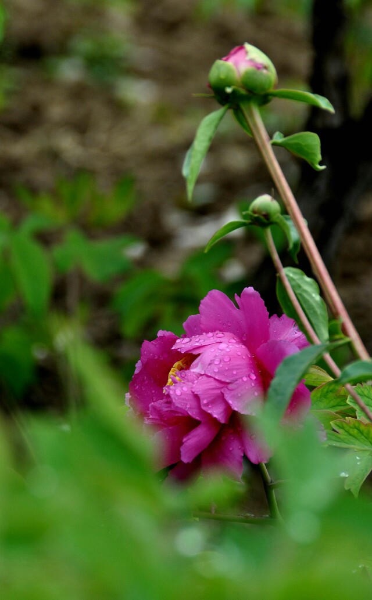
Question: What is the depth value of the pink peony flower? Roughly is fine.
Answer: Around 738mm

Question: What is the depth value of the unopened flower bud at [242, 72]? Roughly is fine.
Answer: Around 760mm

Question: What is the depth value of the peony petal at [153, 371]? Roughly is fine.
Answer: Around 794mm

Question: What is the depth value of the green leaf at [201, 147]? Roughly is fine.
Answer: Around 778mm

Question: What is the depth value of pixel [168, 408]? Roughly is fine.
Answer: Around 739mm

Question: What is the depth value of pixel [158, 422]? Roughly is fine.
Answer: Around 745mm

